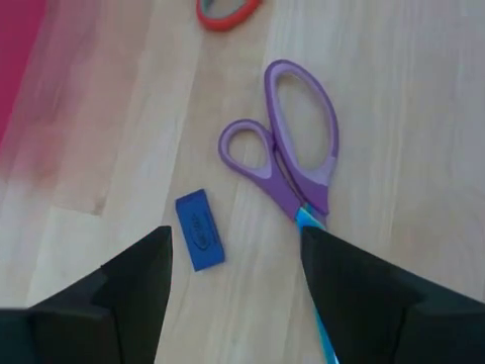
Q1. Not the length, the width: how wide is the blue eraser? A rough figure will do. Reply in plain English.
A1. Maybe 0.02 m.

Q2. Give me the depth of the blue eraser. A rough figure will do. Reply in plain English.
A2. It's 0.21 m away.

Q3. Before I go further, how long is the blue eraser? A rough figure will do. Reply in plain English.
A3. around 0.05 m

